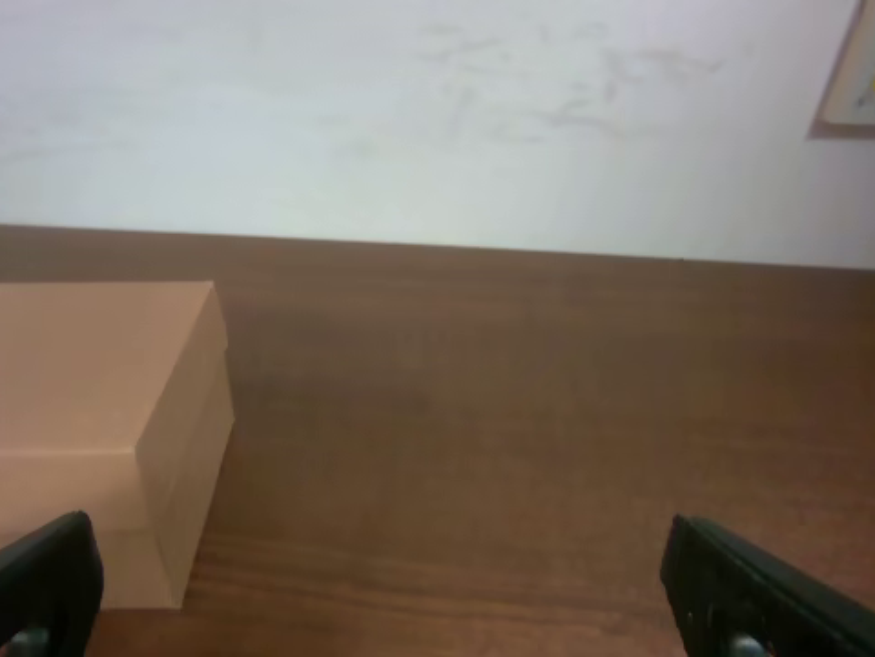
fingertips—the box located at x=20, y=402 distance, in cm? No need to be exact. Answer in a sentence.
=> Distance from the claw tips to the box located at x=20, y=402 is estimated at 20 cm.
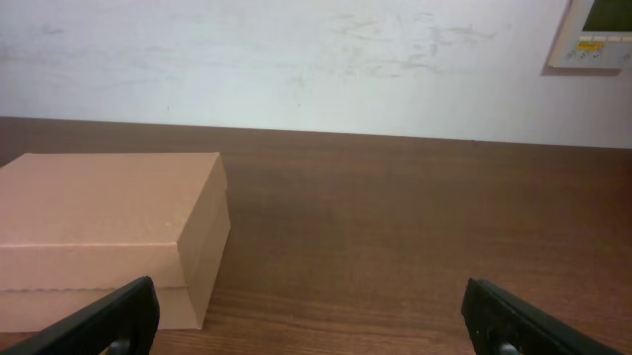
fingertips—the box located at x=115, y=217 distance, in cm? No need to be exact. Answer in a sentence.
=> Distance from the claw tips to the box located at x=115, y=217 is estimated at 20 cm.
